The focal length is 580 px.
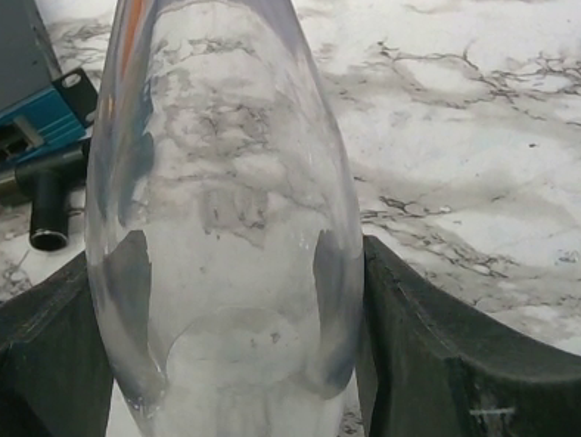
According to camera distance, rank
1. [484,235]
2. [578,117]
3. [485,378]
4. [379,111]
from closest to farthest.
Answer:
[485,378] → [484,235] → [578,117] → [379,111]

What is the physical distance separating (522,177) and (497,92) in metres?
0.060

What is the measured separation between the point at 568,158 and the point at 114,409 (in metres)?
0.246

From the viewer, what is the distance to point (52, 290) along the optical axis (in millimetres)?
107

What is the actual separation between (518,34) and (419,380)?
1.002 ft

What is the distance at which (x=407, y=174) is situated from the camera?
0.992 feet

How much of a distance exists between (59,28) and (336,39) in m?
0.238

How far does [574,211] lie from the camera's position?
27.1cm

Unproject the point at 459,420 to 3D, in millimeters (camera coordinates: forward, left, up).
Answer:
(75, -21, -25)

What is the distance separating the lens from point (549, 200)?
0.909ft

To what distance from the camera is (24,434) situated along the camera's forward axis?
0.086 meters

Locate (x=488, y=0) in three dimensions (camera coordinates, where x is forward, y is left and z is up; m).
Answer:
(0.364, -0.127, 0.139)

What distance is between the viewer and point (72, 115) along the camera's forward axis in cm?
36.0

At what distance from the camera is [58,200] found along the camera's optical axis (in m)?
0.326

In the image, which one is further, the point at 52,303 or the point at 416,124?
the point at 416,124

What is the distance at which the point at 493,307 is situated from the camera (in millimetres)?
255

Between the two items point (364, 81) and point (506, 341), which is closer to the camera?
point (506, 341)

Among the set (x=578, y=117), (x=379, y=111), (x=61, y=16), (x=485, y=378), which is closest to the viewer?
(x=485, y=378)

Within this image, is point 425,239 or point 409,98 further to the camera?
point 409,98

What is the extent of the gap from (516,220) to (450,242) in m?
0.033

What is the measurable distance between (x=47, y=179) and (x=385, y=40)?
0.224 metres

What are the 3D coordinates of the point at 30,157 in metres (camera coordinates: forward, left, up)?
(0.339, 0.157, 0.037)

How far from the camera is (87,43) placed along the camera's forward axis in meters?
0.435
